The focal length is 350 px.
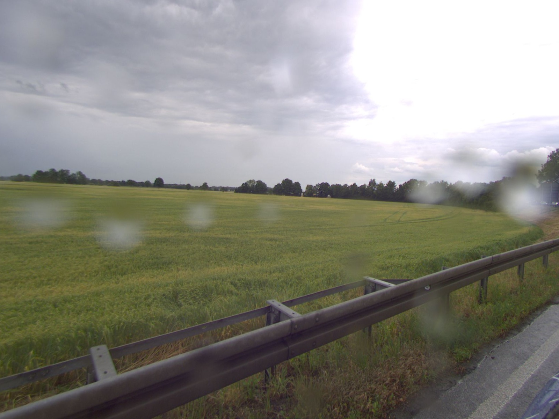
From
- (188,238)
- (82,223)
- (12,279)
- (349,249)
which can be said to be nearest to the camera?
(12,279)

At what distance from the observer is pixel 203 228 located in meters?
23.2

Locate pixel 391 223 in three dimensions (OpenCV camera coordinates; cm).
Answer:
(1260, 151, 3862)

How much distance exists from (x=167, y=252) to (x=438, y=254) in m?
10.8

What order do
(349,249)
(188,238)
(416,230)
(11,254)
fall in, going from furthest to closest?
1. (416,230)
2. (188,238)
3. (349,249)
4. (11,254)

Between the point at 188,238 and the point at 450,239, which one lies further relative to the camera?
the point at 450,239

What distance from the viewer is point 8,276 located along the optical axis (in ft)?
29.4

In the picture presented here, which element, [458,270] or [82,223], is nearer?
[458,270]

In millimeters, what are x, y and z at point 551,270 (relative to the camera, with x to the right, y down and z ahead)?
(6035, 1303, 7600)

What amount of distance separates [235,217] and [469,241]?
21.9m

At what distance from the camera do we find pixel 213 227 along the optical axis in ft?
79.7

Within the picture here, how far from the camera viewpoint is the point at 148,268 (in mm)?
11111

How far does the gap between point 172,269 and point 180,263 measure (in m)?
0.47

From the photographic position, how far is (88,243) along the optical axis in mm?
15205

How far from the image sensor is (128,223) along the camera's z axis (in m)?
24.9

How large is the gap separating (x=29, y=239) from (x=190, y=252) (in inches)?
290

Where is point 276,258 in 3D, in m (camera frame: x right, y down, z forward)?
(-0.13, 1.86, 13.83)

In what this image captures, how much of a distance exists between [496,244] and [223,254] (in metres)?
15.5

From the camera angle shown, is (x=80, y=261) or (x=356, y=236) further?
(x=356, y=236)

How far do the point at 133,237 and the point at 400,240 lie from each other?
619 inches

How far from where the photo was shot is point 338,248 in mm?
17015

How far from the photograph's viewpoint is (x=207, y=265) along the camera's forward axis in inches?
475

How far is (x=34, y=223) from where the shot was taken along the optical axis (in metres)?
21.9
